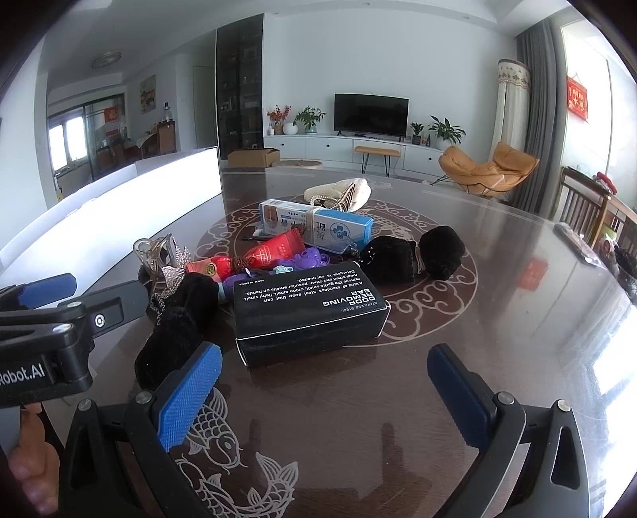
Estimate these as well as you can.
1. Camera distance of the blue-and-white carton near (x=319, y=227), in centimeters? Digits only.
24.4
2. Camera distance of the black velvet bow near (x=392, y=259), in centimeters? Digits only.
20.0
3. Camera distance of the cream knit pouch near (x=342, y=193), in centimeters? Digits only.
30.9
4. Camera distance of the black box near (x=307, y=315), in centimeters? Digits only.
13.8
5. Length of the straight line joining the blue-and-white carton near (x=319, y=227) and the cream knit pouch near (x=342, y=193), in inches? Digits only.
3.6
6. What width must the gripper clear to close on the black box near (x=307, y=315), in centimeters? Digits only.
5.8
